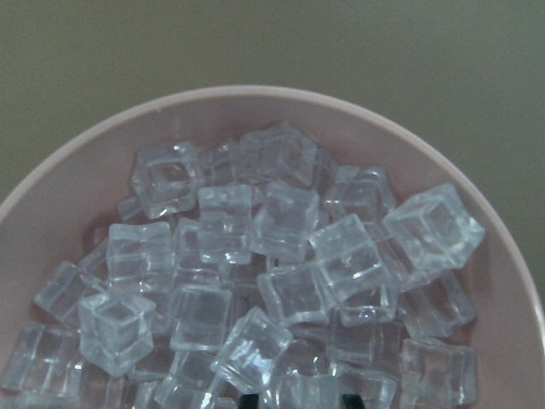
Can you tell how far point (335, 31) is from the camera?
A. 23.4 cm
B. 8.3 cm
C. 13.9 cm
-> A
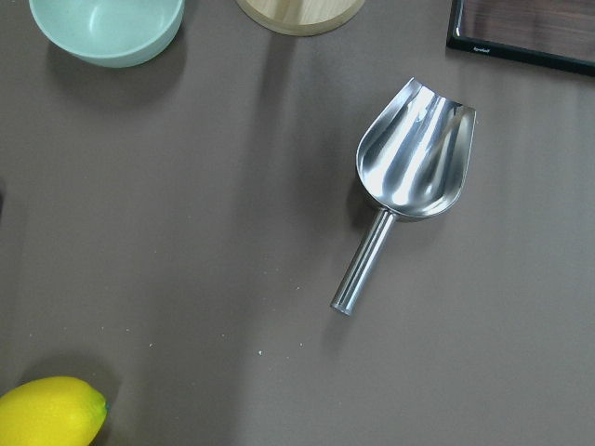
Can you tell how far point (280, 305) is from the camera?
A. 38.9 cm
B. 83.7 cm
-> A
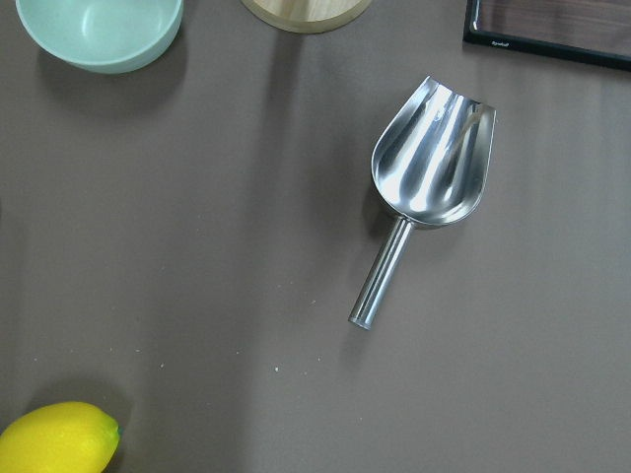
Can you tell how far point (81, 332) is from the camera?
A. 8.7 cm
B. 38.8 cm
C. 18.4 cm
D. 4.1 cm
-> B
